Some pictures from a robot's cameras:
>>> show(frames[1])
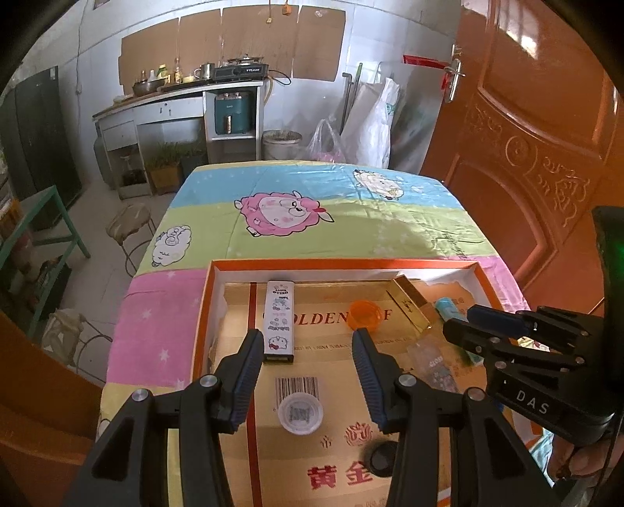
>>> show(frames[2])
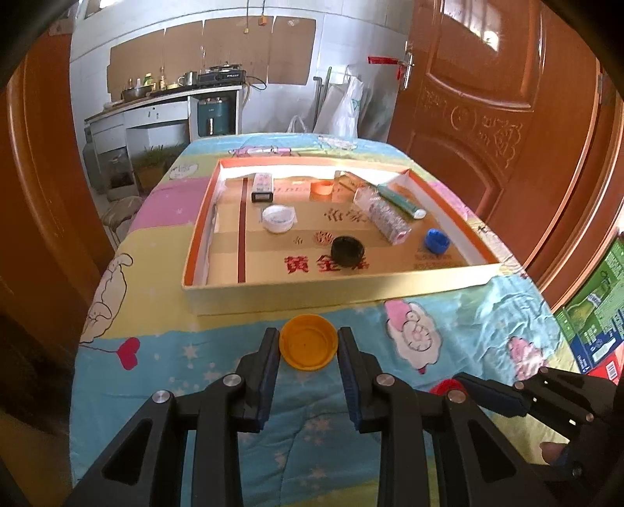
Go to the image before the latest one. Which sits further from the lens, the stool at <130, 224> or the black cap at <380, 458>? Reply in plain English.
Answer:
The stool lies farther out.
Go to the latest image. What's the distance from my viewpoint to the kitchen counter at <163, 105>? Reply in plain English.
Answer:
Close to 102.4 cm.
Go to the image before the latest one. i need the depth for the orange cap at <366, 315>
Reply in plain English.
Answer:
21.0 cm or so.
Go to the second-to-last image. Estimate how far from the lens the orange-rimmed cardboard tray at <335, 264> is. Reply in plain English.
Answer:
22.2 cm, roughly.
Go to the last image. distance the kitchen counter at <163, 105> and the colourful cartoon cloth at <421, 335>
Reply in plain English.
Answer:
Estimated: 172.6 cm.
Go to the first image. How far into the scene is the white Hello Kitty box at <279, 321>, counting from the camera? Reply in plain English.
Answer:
The depth is 18.8 cm.
